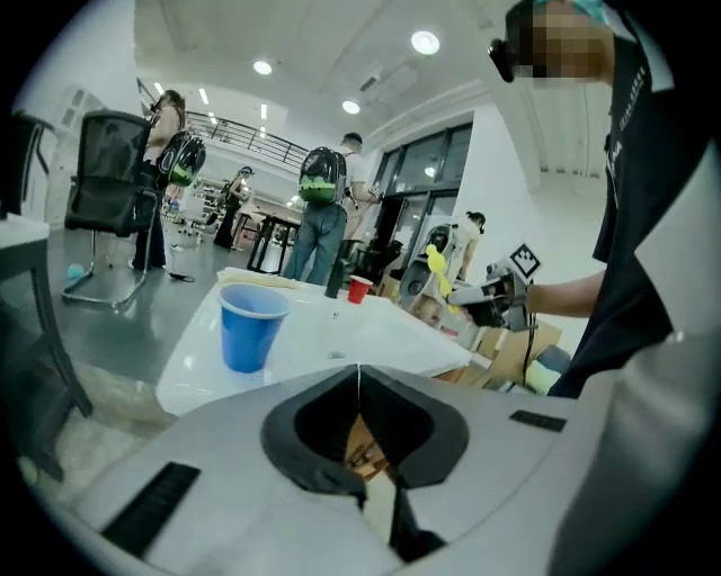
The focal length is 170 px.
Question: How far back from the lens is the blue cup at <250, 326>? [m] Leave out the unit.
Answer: 0.130

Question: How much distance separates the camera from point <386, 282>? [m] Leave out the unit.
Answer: 2.708

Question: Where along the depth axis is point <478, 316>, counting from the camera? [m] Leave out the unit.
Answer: 0.295

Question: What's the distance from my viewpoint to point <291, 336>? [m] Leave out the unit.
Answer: 0.262

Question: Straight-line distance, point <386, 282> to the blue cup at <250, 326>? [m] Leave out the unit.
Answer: 2.635

